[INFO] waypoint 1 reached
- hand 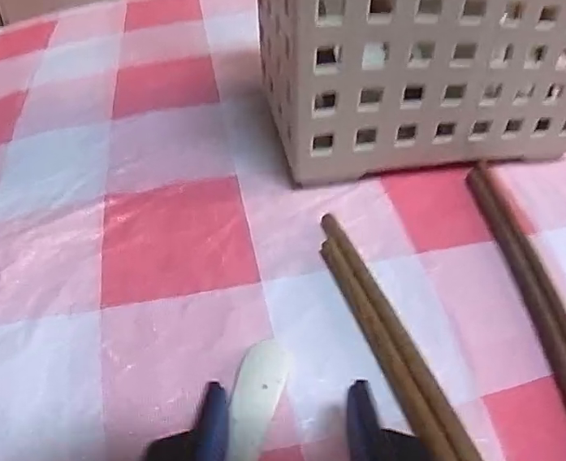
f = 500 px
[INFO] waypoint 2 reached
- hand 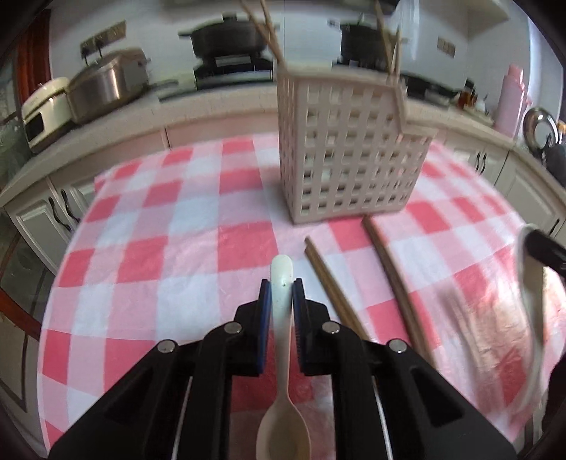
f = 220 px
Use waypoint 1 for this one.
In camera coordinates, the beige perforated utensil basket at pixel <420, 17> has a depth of 15.4 centimeters.
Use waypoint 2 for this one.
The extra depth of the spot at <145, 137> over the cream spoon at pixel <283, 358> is 22.8 centimeters.
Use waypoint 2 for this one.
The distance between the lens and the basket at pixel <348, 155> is 17.3 centimeters.
